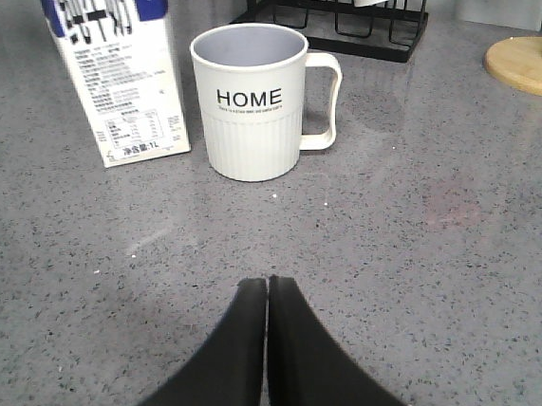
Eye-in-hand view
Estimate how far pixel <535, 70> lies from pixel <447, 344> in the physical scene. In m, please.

0.358 m

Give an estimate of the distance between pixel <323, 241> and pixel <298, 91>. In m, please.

0.110 m

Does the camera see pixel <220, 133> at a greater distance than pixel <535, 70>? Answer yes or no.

no

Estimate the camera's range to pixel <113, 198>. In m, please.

0.355 m

